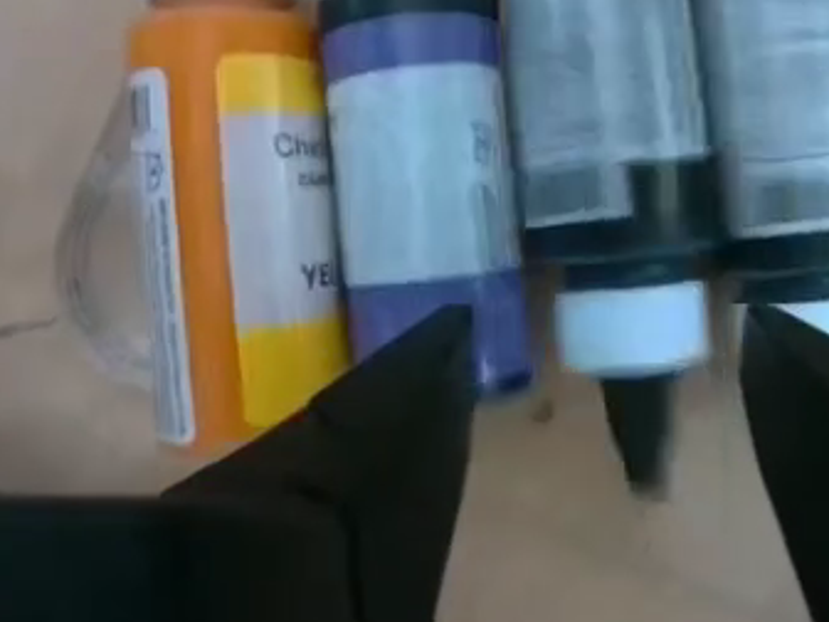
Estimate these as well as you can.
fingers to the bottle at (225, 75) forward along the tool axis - 4.0 centimetres
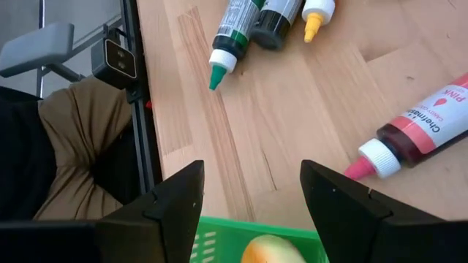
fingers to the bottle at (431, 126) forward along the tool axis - 4.5 centimetres
